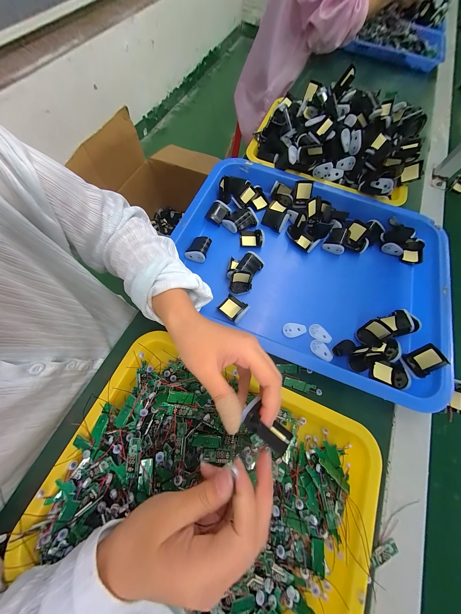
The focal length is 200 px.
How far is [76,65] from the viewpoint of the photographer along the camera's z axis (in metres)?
1.067

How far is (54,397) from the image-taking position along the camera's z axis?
0.228 meters

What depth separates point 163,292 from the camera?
0.210 metres

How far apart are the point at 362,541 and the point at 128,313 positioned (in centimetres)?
39.6

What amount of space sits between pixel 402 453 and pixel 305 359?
175 millimetres

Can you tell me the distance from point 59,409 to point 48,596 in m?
0.149

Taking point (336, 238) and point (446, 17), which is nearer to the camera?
point (336, 238)

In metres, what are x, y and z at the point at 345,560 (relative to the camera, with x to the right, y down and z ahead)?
(0.116, 0.255, 0.198)

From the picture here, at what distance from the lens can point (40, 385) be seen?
7.82 inches

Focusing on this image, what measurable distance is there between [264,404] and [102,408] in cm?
19.3

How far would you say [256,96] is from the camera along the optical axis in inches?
31.55

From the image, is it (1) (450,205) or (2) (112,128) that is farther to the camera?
(1) (450,205)

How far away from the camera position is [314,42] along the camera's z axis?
58.3 cm

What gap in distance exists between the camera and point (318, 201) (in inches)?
13.63

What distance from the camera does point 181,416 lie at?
231 millimetres

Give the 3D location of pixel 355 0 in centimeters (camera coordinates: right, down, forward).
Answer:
(31.4, -76.8, 49.1)

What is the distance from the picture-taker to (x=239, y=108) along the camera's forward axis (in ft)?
3.058

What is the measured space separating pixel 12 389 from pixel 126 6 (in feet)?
7.399

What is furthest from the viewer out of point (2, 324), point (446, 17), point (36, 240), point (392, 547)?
point (446, 17)

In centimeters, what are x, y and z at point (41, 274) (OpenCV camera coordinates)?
(-18.4, -3.1, 19.1)

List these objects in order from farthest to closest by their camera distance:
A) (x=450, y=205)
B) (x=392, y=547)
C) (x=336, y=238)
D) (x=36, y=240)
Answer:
(x=450, y=205)
(x=336, y=238)
(x=392, y=547)
(x=36, y=240)

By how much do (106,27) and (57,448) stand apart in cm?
197.9

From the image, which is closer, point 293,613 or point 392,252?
point 293,613
